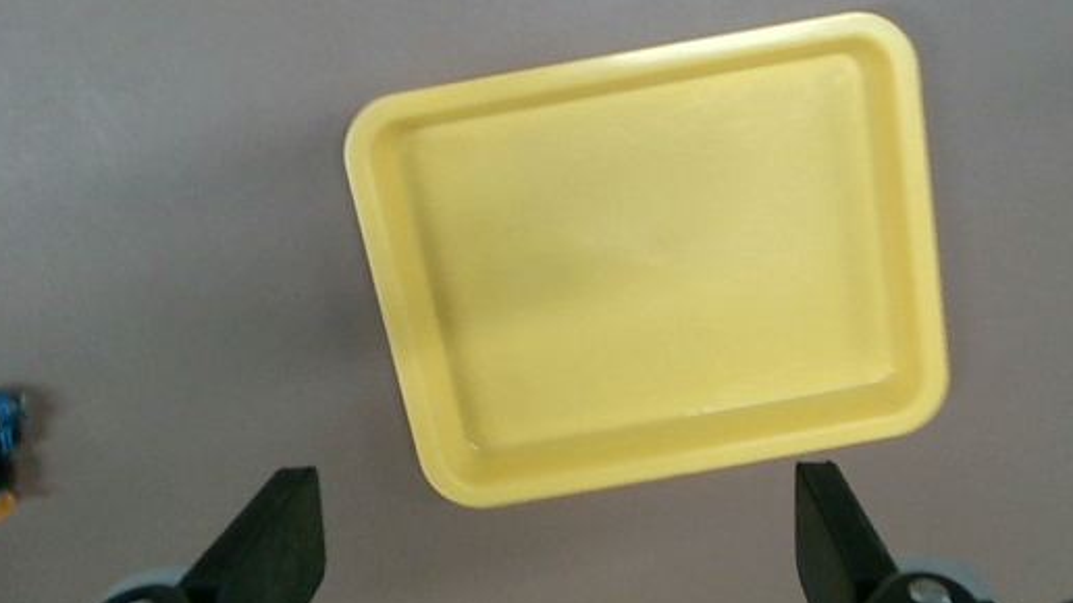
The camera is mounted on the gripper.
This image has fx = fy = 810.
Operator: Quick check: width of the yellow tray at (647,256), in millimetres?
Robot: 332mm
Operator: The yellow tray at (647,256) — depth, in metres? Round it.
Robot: 0.50m
